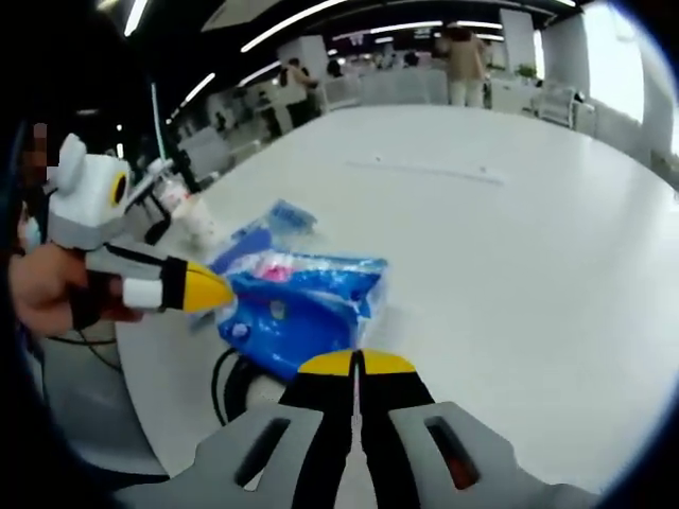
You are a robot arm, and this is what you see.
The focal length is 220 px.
Input: What distance separates point (379, 120) from the camera in m? Format: JSON
Output: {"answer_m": 0.650}
Input: How far is it from point (379, 120) over to point (285, 402) in m? Format: JSON
Output: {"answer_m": 0.768}
Input: Estimate depth: point (286, 115). Give it in m. Format: JSON
Output: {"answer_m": 3.128}
Input: Is it point (401, 339) or point (326, 56) that's farther from the camera? Format: JSON
Output: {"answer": "point (326, 56)"}
Input: depth from camera for point (377, 161)
Give it in m. Format: JSON
Output: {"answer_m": 0.401}
Input: Order point (285, 402) and point (410, 157) by distance to the camera: which is closest? Format: JSON
Output: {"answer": "point (285, 402)"}
Input: Point (377, 161) to point (401, 339), how far in m? Format: JSON
Output: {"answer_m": 0.334}
Input: distance from point (326, 56) to point (410, 157) in m? Format: JSON
Output: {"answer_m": 3.685}
